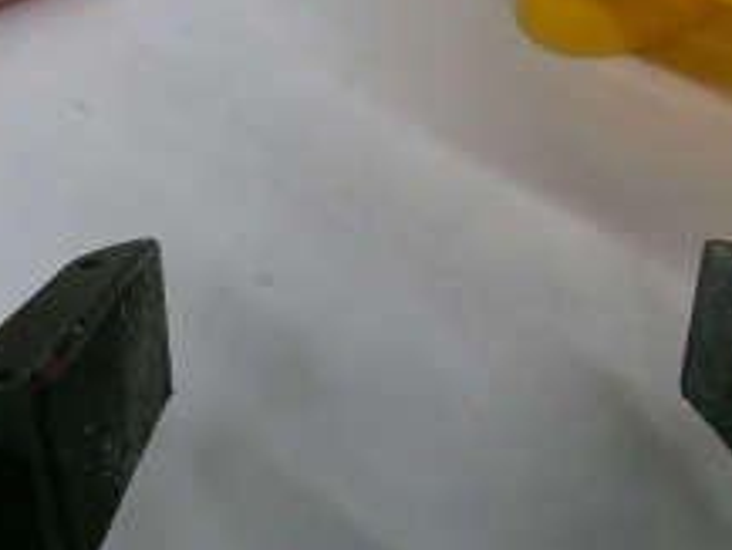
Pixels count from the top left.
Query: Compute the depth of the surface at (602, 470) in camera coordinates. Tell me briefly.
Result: The camera is separated from the surface at (602, 470) by 11.0 cm.
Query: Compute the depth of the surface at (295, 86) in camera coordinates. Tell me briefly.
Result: The camera is separated from the surface at (295, 86) by 14.6 cm.
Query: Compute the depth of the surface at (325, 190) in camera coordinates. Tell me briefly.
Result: The camera is separated from the surface at (325, 190) by 13.4 cm.
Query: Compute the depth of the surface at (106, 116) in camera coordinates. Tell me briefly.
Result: The camera is separated from the surface at (106, 116) by 14.3 cm.
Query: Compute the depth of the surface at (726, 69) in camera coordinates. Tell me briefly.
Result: The camera is separated from the surface at (726, 69) by 14.7 cm.
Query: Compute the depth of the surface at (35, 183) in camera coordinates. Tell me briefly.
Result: The camera is separated from the surface at (35, 183) by 13.6 cm.
